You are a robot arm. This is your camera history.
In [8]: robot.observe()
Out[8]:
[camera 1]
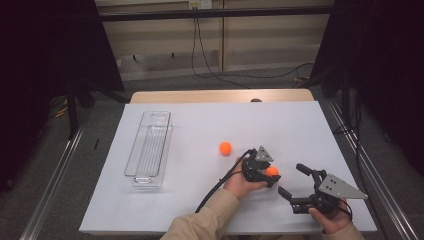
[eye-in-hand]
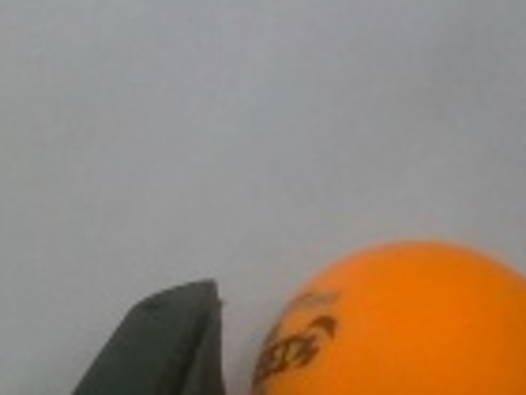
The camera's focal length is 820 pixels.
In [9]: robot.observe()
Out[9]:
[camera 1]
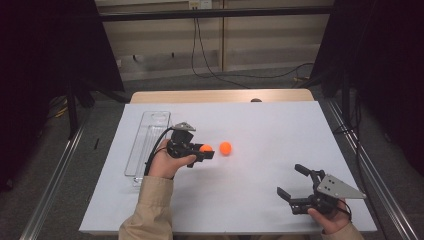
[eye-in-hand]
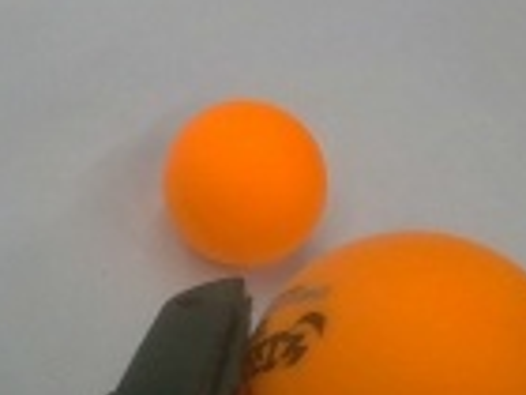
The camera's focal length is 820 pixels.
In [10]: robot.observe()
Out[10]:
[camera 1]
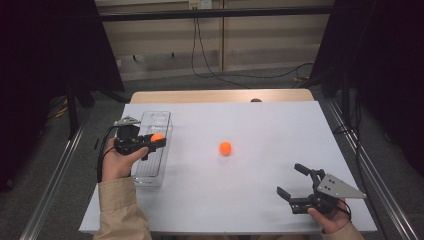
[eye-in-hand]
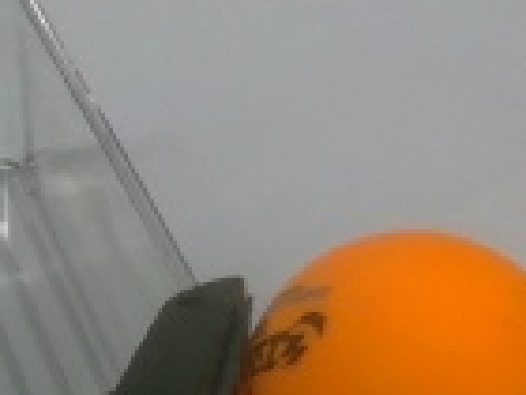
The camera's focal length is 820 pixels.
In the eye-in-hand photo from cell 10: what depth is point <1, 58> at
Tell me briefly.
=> About 24.6cm from the camera.
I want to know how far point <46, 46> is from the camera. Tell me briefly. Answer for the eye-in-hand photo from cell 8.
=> That's 16.5cm.
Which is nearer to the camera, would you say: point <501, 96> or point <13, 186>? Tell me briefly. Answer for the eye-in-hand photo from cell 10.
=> Point <13, 186>, I think.
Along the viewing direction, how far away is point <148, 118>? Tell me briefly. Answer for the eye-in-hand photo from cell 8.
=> Estimated at 15.4cm.
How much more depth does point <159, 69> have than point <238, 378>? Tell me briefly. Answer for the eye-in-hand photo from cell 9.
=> Close to 16.4cm.
